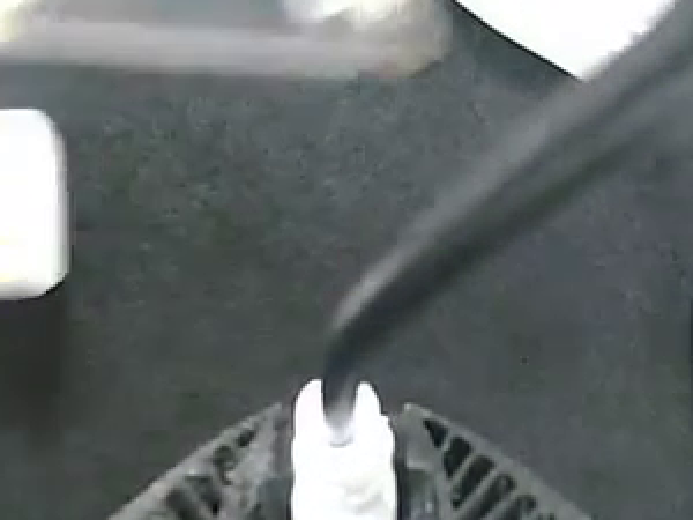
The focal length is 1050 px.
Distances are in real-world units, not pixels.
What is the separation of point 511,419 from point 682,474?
0.041 meters

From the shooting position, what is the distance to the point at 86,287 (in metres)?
0.224

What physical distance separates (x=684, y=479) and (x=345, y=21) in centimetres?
13.1

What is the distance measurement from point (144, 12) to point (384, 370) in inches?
3.83

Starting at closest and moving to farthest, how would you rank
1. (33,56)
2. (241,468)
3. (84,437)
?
(241,468)
(84,437)
(33,56)

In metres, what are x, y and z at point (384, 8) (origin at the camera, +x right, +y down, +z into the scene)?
(0.009, -0.060, 0.253)

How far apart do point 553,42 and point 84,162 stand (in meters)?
0.111

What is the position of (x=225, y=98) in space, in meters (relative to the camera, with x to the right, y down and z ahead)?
(-0.027, -0.036, 0.240)

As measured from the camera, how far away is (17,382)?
216 millimetres

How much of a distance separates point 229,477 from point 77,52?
0.147 m

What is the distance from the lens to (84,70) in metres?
0.237

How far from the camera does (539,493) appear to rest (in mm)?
110

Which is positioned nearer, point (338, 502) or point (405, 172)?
point (338, 502)

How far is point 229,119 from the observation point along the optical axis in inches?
9.41

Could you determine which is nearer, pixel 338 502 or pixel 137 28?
pixel 338 502

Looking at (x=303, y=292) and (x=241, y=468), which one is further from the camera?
(x=303, y=292)

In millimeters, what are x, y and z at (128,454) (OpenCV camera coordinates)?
(-44, 39, 215)

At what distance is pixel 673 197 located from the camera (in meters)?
0.250

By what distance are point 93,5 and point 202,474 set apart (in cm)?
15.4

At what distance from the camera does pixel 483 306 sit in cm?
23.5

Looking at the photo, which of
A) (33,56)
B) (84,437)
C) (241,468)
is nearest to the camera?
(241,468)

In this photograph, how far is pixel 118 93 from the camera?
0.778ft

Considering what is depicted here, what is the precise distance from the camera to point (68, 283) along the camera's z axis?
0.223m
